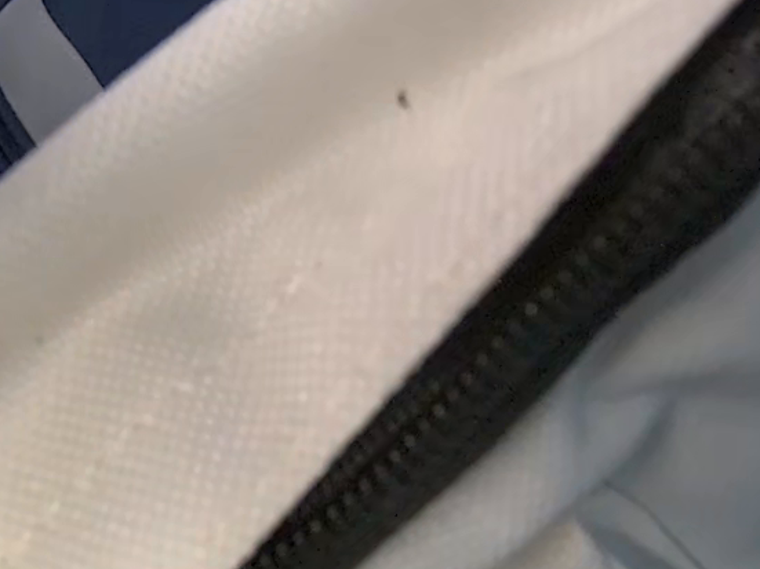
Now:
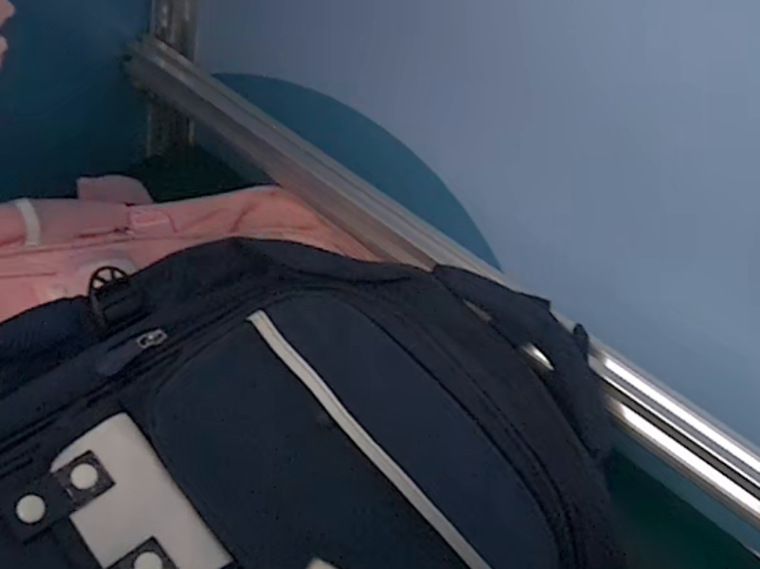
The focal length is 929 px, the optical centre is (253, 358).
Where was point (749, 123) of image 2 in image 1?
out of view
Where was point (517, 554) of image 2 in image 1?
out of view
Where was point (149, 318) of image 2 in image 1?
out of view
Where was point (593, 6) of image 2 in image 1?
out of view
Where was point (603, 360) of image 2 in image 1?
out of view
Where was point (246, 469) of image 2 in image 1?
out of view
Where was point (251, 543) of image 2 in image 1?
out of view
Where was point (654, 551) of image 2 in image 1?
out of view
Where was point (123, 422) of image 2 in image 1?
out of view
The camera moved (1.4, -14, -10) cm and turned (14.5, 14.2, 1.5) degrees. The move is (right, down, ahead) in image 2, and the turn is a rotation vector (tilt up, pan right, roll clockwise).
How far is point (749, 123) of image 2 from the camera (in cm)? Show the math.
Same point in image 1: out of view, so can't triangulate
Depth ≈ 54.6 cm
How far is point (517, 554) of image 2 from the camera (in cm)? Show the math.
Same point in image 1: out of view, so can't triangulate
Depth ≈ 54.7 cm
